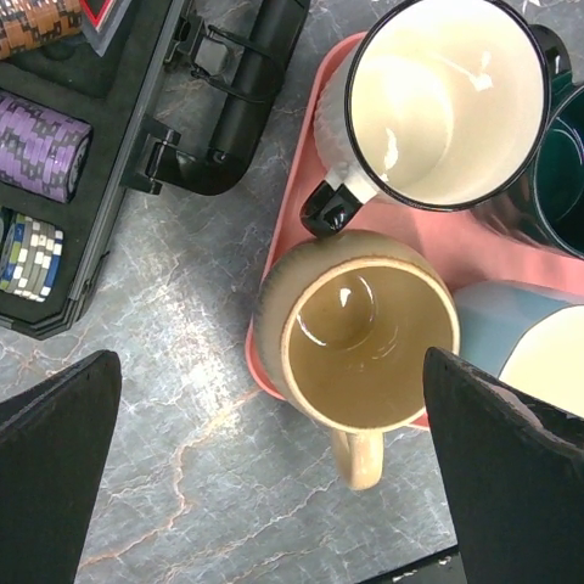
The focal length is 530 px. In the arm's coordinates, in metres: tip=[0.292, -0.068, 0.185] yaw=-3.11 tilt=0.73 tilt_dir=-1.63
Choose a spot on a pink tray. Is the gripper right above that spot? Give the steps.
Pink tray: pixel (492, 258)
Going straight down, the gripper lands at: (253, 291)
Offset right in the image ≈ 0.153 m
Offset up in the image ≈ 0.010 m
Image right, in the arm's axes = (cos(yaw), sin(yaw)) = (cos(-3.11), sin(-3.11)) = (-1.000, -0.032)
Image up, in the arm's axes = (-sin(yaw), cos(yaw)) = (0.032, -1.000)
Move = offset right × image right + offset up × image up = 0.153 × (-1.000, -0.032) + 0.010 × (0.032, -1.000) = (-0.153, -0.015) m
Goal = tip + move = (0.292, -0.068) + (-0.153, -0.015) = (0.139, -0.083) m
Length of the move = √((-0.153)² + (-0.015)²) = 0.154 m
Lined up (within 0.02 m)? 0.154 ≥ 0.02, so no
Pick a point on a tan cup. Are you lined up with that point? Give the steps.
Tan cup: pixel (355, 309)
Going straight down, the gripper lands at: (253, 291)
Offset right in the image ≈ 0.062 m
Offset up in the image ≈ -0.017 m
Image right, in the arm's axes = (cos(yaw), sin(yaw)) = (cos(-3.11), sin(-3.11)) = (-1.000, -0.032)
Image up, in the arm's axes = (-sin(yaw), cos(yaw)) = (0.032, -1.000)
Move = offset right × image right + offset up × image up = 0.062 × (-1.000, -0.032) + (-0.017) × (0.032, -1.000) = (-0.063, 0.015) m
Goal = tip + move = (0.292, -0.068) + (-0.063, 0.015) = (0.229, -0.053) m
Length of the move = √((-0.063)² + 0.015²) = 0.065 m
Lined up (within 0.02 m)? 0.065 ≥ 0.02, so no
